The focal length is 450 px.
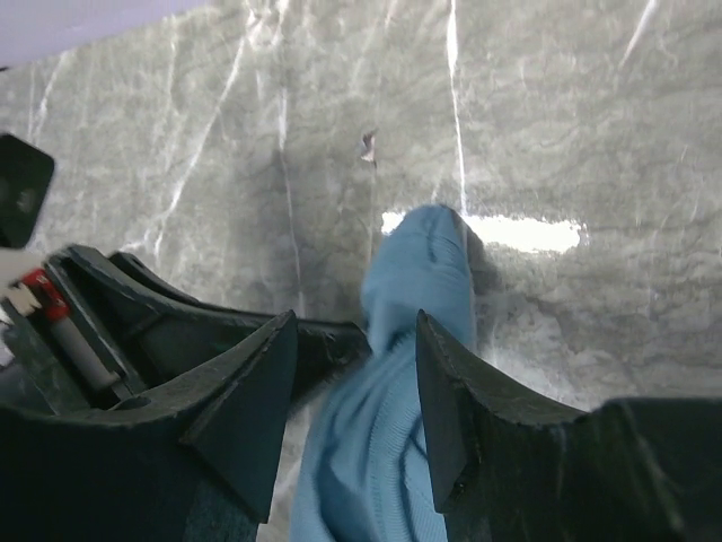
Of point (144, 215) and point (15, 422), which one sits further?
point (144, 215)

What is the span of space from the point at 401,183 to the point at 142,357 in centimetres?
12.8

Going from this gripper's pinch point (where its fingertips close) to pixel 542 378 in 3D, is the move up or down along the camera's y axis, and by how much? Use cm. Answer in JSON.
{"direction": "down", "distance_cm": 2.5}

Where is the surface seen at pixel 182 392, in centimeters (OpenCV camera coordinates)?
(-3.5, 2.3, 8.2)

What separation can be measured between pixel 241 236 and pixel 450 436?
0.687ft

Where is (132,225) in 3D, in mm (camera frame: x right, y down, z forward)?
(-180, -33, 334)

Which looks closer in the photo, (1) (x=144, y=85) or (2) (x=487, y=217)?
(2) (x=487, y=217)

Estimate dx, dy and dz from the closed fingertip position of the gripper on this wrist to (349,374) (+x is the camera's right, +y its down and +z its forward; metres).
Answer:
(-0.004, 0.030, 0.053)

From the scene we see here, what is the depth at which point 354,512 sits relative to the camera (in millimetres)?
223

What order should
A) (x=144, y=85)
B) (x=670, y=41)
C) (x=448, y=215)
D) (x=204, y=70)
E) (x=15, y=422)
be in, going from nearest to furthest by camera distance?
(x=15, y=422), (x=670, y=41), (x=448, y=215), (x=204, y=70), (x=144, y=85)

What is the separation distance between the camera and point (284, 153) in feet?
0.79

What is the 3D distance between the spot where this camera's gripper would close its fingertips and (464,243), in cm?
6.6

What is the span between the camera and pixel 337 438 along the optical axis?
22.1cm

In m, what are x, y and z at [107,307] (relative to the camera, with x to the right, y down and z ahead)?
(-0.097, 0.014, 0.162)

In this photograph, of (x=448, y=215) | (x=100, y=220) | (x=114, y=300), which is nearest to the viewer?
(x=114, y=300)

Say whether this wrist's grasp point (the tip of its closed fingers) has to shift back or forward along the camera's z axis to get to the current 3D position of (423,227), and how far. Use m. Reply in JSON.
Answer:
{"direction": "forward", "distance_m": 0.038}

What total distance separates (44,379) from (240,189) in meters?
0.15

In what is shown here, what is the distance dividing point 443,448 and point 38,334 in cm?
14.0

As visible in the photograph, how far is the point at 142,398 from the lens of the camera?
0.08 meters

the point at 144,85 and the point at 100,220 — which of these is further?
the point at 100,220

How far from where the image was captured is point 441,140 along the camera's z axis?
19.0cm

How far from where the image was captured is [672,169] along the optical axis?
145 mm

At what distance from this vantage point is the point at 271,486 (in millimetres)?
113

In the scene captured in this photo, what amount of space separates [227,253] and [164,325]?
0.11 meters

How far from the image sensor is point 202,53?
0.894 ft

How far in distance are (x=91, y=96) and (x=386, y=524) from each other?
0.38 m

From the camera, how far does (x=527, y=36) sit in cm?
16.7
